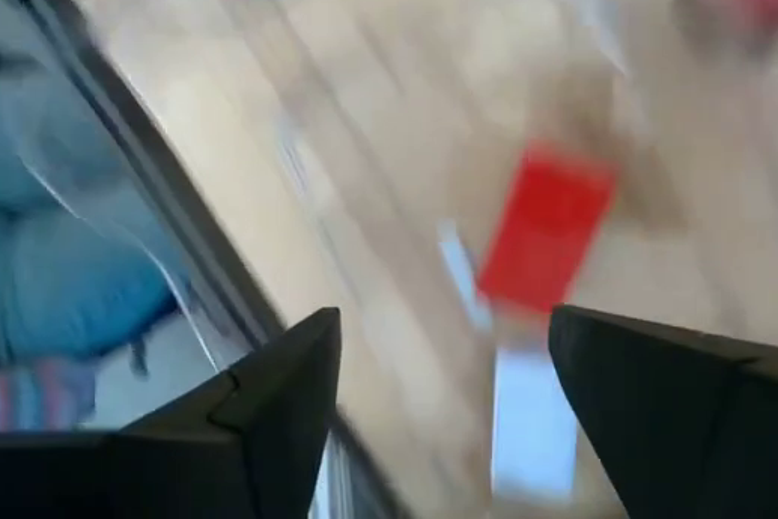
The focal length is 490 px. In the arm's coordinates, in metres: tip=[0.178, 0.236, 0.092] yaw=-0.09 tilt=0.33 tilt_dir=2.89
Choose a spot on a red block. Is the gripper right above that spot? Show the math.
Red block: at (547, 227)
Where the gripper would land: (506, 233)
Gap right in the picture ≈ 0.014 m
Gap up in the picture ≈ 0.003 m
Picture right, in the arm's axes = (cos(yaw), sin(yaw)) = (cos(-0.09), sin(-0.09)) = (0.996, -0.090)
Picture up, in the arm's axes = (-sin(yaw), cos(yaw)) = (0.090, 0.996)
Move = gap right · picture right + gap up · picture up = 0.014 · (0.996, -0.090) + 0.003 · (0.090, 0.996) = (0.014, 0.002) m
Goal = tip + move = (0.178, 0.236) + (0.014, 0.002) = (0.192, 0.238) m
Length of the move = √(0.014² + 0.002²) = 0.014 m
Lined up (within 0.02 m)? 0.014 < 0.02, so yes
